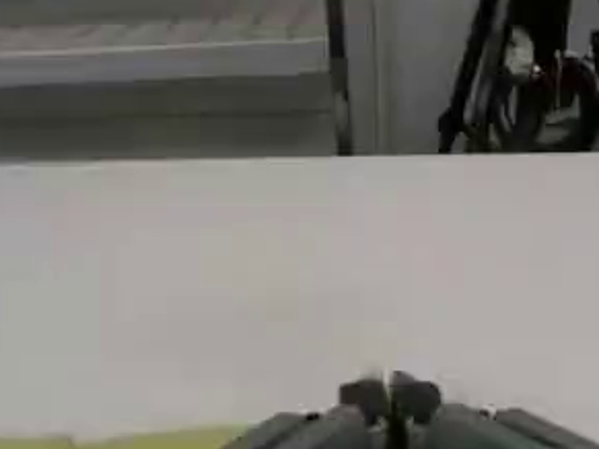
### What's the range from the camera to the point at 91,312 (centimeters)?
Approximately 28.3 cm.

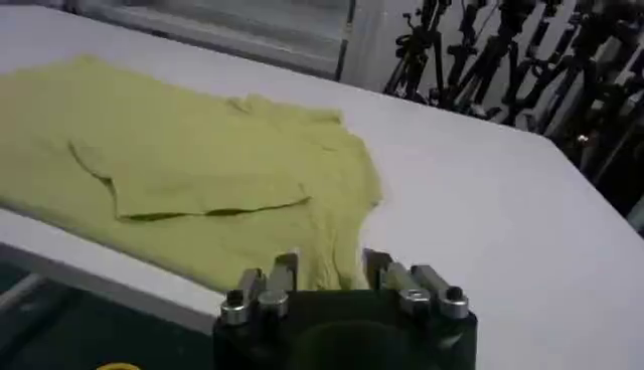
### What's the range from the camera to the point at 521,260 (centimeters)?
Approximately 32.4 cm.

